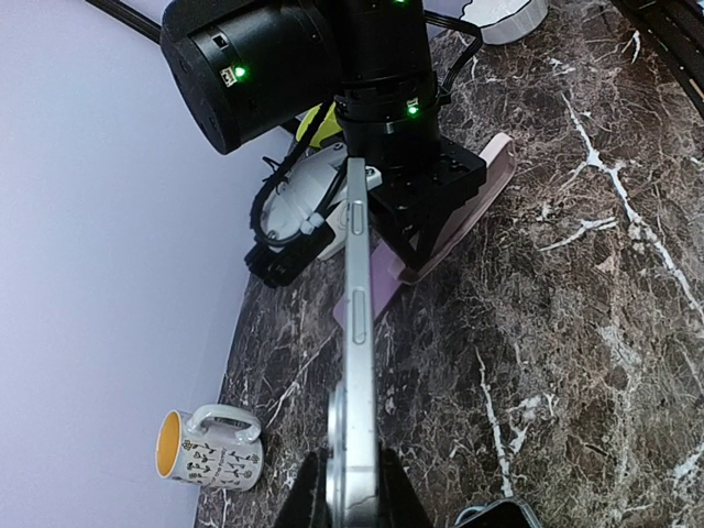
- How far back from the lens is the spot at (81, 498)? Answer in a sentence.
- The spot at (81, 498) sits 0.406m from the camera.
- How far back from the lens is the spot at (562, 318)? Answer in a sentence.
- The spot at (562, 318) sits 0.247m from the camera.
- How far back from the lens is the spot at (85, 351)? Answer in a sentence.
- The spot at (85, 351) sits 0.488m from the camera.
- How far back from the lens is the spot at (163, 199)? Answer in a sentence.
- The spot at (163, 199) sits 0.649m from the camera.
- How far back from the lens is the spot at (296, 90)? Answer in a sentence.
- The spot at (296, 90) sits 0.141m from the camera.
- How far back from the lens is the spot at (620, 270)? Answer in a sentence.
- The spot at (620, 270) sits 0.223m from the camera.
